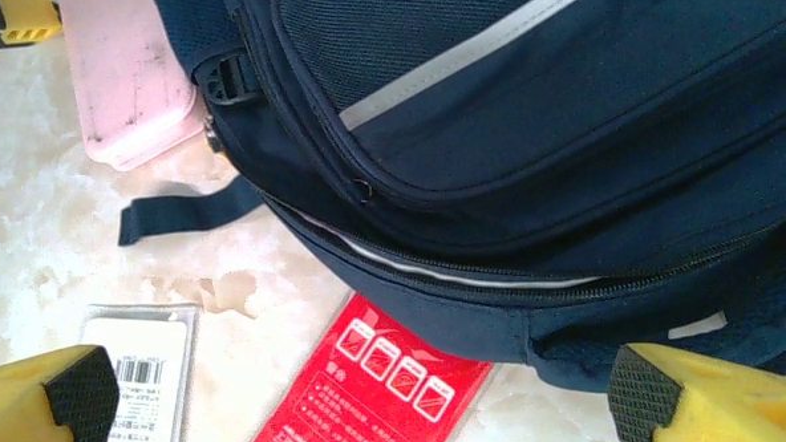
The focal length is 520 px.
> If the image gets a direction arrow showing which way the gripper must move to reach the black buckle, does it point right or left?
left
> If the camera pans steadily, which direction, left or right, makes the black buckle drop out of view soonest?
right
